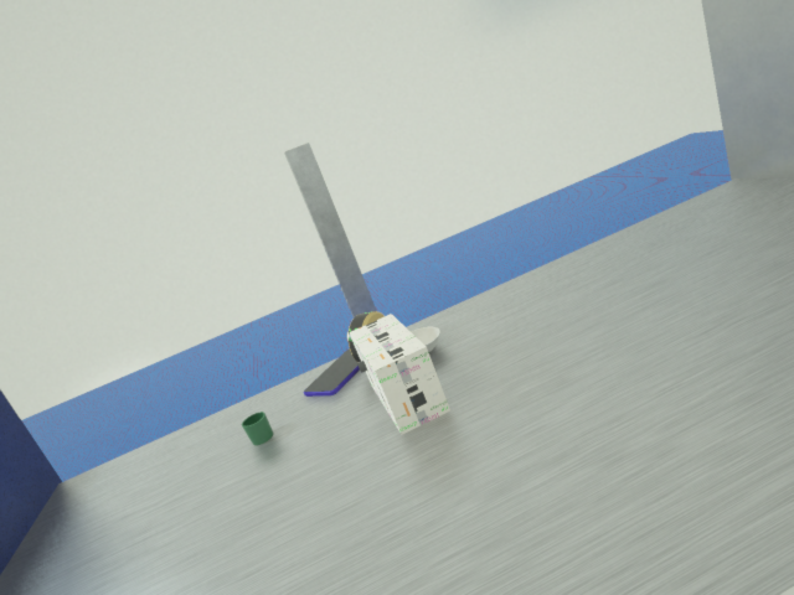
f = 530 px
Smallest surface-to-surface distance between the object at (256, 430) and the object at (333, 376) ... 8.5cm
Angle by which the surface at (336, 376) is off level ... 1 degree
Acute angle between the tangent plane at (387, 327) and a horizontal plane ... 0 degrees
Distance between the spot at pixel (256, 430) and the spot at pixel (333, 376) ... 16.1cm
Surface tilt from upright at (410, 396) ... 0 degrees
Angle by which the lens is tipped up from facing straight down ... 73 degrees
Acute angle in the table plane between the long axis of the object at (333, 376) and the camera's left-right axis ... 60 degrees
